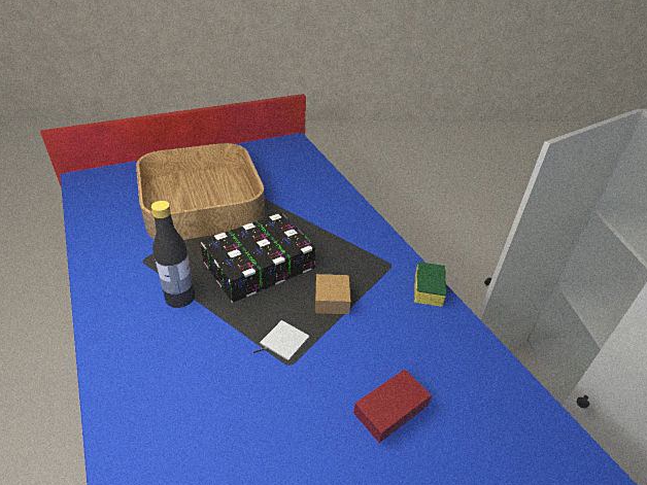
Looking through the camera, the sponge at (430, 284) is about 0.96 m away.
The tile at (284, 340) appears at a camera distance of 0.88 m.
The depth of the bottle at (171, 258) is 0.85 m.
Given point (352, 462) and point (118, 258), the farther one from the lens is point (118, 258).
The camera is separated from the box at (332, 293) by 0.93 m.
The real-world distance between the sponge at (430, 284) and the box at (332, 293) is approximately 0.21 m.
